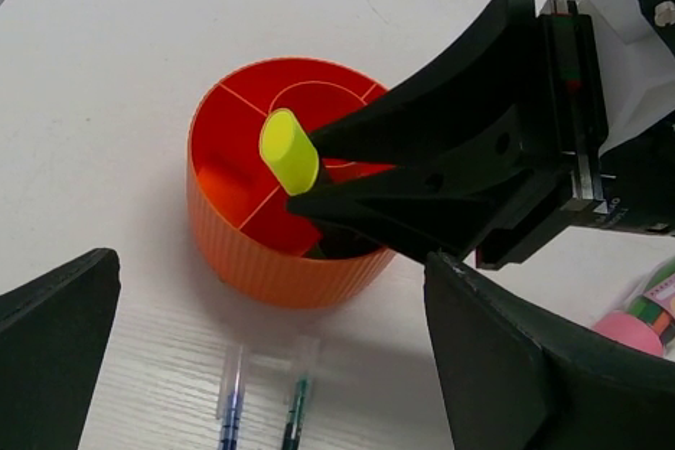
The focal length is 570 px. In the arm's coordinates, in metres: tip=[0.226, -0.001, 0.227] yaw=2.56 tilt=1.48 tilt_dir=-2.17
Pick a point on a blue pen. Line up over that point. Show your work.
Blue pen: at (237, 355)
Going straight down, the gripper lands at: (206, 434)
Offset right in the image ≈ 0.015 m
Offset up in the image ≈ 0.048 m
Image right, in the arm's axes = (cos(yaw), sin(yaw)) = (cos(2.56), sin(2.56)) = (-0.836, 0.549)
Image up, in the arm's axes = (-sin(yaw), cos(yaw)) = (-0.549, -0.836)
Move = offset right × image right + offset up × image up = 0.015 × (-0.836, 0.549) + 0.048 × (-0.549, -0.836) = (-0.039, -0.032) m
New position = tip + move = (0.226, -0.001) + (-0.039, -0.032) = (0.187, -0.033) m
Distance to move = √((-0.039)² + (-0.032)²) = 0.050 m
Already lined up (within 0.02 m)? 0.050 ≥ 0.02, so no
